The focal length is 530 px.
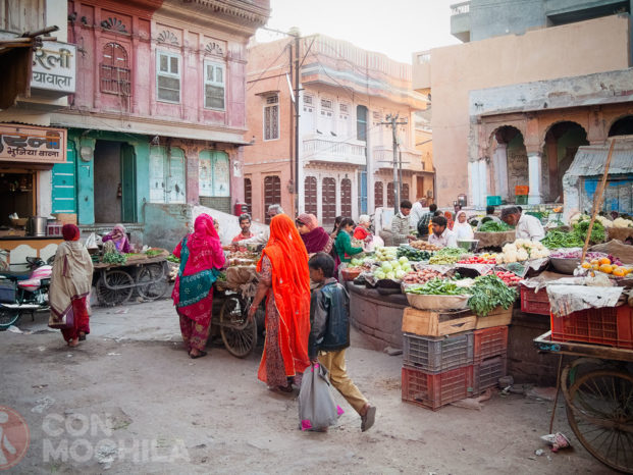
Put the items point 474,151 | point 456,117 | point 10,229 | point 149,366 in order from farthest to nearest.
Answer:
point 456,117 → point 474,151 → point 10,229 → point 149,366

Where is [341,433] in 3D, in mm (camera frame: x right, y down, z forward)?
(220, 1695, 4590)

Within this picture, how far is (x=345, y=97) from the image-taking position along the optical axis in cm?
2981

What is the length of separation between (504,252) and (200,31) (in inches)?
613

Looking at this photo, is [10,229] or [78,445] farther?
[10,229]

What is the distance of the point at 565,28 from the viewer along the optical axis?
24.5 meters

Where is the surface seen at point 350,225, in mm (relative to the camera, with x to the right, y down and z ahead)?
(617, -215, 9743)

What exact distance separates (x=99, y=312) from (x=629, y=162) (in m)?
18.1

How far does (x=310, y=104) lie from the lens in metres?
27.9

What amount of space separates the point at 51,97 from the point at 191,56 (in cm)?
667

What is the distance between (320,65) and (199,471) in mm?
25305

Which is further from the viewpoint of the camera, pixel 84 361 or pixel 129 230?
pixel 129 230

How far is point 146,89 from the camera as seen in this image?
1781cm

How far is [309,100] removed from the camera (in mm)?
27843

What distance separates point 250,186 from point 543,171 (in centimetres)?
1467

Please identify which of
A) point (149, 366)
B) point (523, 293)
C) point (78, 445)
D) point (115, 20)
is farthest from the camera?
point (115, 20)

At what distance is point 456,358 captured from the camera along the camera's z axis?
518 cm

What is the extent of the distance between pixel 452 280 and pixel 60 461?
452cm

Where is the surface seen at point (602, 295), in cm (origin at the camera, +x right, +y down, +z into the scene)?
(205, 41, 380)

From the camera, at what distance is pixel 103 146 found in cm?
1860

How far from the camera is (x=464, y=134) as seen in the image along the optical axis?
27.4 meters

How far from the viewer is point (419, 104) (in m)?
34.3

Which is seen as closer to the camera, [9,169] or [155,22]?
[9,169]
